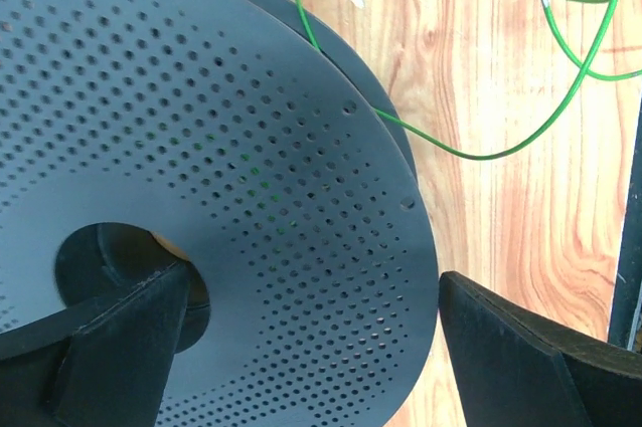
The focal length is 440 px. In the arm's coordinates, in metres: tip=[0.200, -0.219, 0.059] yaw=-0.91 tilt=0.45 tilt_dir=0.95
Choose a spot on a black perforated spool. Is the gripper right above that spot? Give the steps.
Black perforated spool: pixel (183, 125)
Going straight down, the gripper lands at: (312, 273)
Offset right in the image ≈ -0.035 m
Offset up in the image ≈ 0.053 m
Image right, in the arm's axes = (cos(yaw), sin(yaw)) = (cos(-0.91), sin(-0.91)) = (0.614, -0.790)
Image up, in the arm's axes = (-sin(yaw), cos(yaw)) = (0.790, 0.614)
Move = offset right · image right + offset up · image up = -0.035 · (0.614, -0.790) + 0.053 · (0.790, 0.614) = (0.020, 0.060) m
New position = tip + move = (0.200, -0.219) + (0.020, 0.060) = (0.220, -0.159) m
Distance to move = √(0.020² + 0.060²) = 0.063 m
Lined up (within 0.02 m)? 0.063 ≥ 0.02, so no
